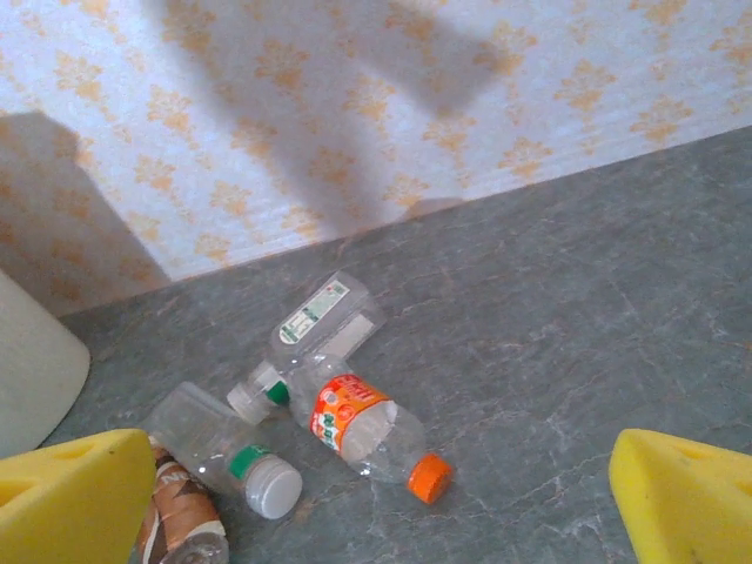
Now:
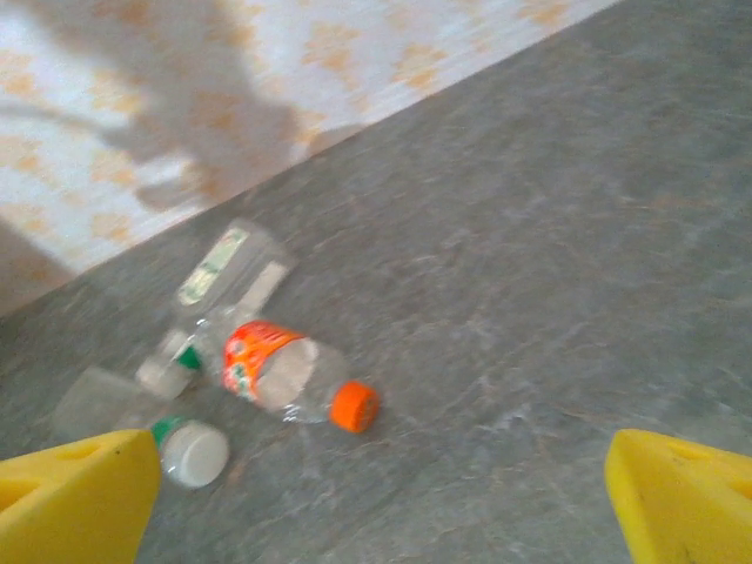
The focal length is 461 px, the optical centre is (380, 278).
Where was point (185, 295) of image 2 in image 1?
[284, 334]
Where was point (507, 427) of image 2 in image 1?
[576, 534]
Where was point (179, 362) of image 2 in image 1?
[267, 394]
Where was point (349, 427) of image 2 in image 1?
[423, 497]
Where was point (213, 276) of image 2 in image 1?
[312, 323]
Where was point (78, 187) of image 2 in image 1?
[196, 209]
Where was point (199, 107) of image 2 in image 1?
[319, 161]
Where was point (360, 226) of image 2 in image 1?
[449, 298]
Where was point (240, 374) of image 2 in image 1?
[327, 423]
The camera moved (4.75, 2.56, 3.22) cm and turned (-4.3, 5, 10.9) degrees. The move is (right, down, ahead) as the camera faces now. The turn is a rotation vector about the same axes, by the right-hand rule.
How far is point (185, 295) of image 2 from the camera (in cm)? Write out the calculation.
In image 1: (284, 334)
Lens distortion: small
With the camera's turn undone = (284, 334) rotated by (4.3, -5, -10.9) degrees = (252, 321)
Disparity in x = 252 - 185 = 67 px
Pixels from centre = 252 - 380 = -128 px
Depth = (focal length × move right - pixels from centre × move ahead) / disparity = (461 × 4.75 - (-128) × 3.22) / 67 = (2189.75 - (-412.16)) / 67 = 2601.91 / 67 = 38.8 cm
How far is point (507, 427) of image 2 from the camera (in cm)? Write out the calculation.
In image 1: (576, 534)
Lens distortion: small
With the camera's turn undone = (576, 534) rotated by (4.3, -5, -10.9) degrees = (563, 448)
Disparity in x = 563 - 507 = 56 px
Pixels from centre = 563 - 380 = 183 px
Depth = (focal length × move right - pixels from centre × move ahead) / disparity = (461 × 4.75 - 183 × 3.22) / 56 = (2189.75 - 589.26) / 56 = 1600.49 / 56 = 28.6 cm
